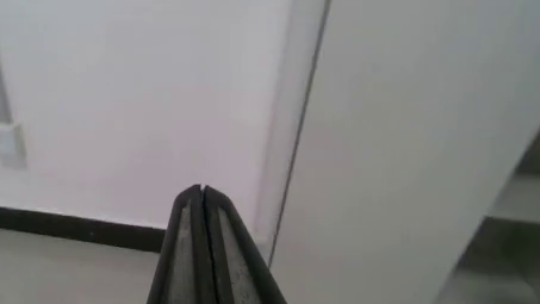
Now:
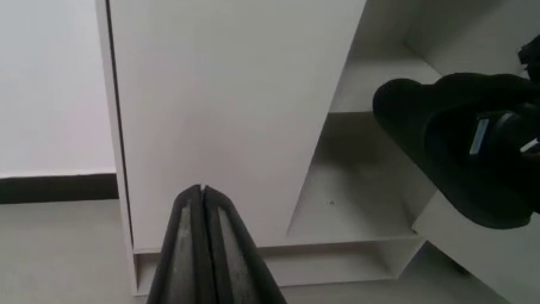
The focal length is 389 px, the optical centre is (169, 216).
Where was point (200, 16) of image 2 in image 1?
[386, 120]
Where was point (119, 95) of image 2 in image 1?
[297, 173]
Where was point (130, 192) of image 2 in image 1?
[278, 257]
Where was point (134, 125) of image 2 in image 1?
[301, 199]
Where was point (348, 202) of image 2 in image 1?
out of view
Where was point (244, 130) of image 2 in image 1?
[400, 220]
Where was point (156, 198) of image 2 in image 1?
[300, 267]
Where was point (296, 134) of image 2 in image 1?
[450, 231]
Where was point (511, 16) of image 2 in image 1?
out of view
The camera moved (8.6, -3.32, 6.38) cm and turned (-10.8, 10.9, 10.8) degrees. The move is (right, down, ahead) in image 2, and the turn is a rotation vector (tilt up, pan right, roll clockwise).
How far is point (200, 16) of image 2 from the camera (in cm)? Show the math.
Match in image 1: (386, 120)
Lens distortion: small
Without the rotation = (386, 120) rotated by (10.8, -10.9, -10.8) degrees = (282, 16)
Shift in x = 282 − 200 = 82 px
Pixels from centre = 282 − 169 = 113 px
Depth = (focal length × move right − pixels from centre × move ahead) / shift = (389 × 8.6 − 113 × 6.38) / 82 = (3345.4 − 720.94) / 82 = 2624.46 / 82 = 32.0 cm
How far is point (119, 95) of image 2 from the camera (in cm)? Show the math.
Match in image 1: (297, 173)
Lens distortion: small
Without the rotation = (297, 173) rotated by (10.8, -10.9, -10.8) degrees = (206, 83)
Shift in x = 206 − 119 = 87 px
Pixels from centre = 206 − 169 = 37 px
Depth = (focal length × move right − pixels from centre × move ahead) / shift = (389 × 8.6 − 37 × 6.38) / 87 = (3345.4 − 236.06) / 87 = 3109.34 / 87 = 35.7 cm
